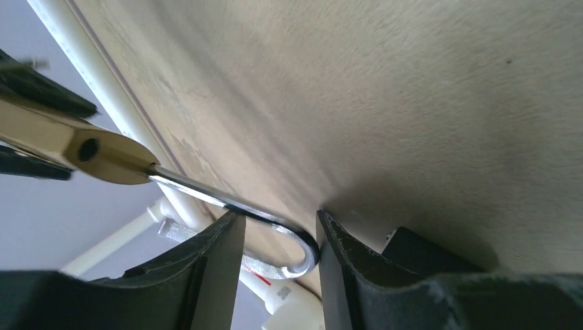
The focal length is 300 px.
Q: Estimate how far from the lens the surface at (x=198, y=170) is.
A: 28.7 cm.
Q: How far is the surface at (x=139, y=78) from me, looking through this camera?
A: 25.2 cm.
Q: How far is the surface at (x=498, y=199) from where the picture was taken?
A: 7.6 cm.
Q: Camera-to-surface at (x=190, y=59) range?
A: 15.7 cm.
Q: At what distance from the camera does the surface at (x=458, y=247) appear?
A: 9.6 cm.
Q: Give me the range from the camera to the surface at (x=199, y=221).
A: 36.1 cm.
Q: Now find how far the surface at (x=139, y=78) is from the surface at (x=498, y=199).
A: 27.1 cm.
